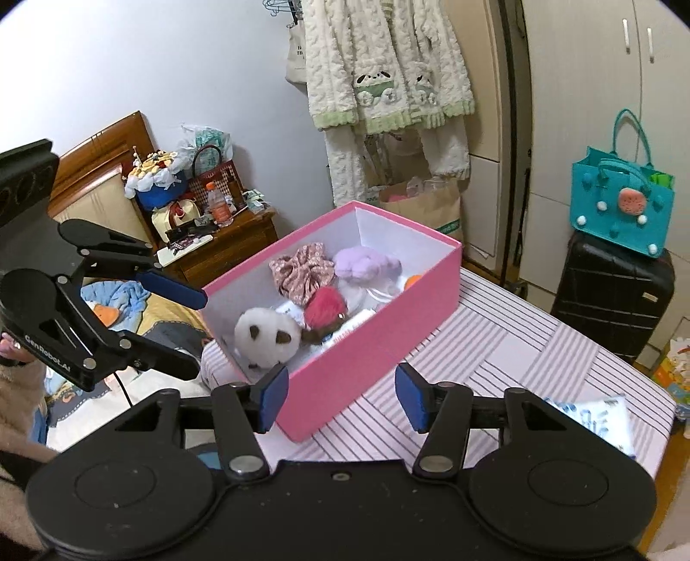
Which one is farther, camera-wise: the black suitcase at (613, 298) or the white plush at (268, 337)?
the black suitcase

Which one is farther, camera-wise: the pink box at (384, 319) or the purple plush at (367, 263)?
the purple plush

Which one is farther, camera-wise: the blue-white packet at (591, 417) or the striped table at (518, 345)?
the striped table

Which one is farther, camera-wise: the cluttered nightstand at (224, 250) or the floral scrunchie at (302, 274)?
the cluttered nightstand

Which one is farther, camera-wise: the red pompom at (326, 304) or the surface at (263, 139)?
the surface at (263, 139)

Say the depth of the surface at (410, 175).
136.1 cm

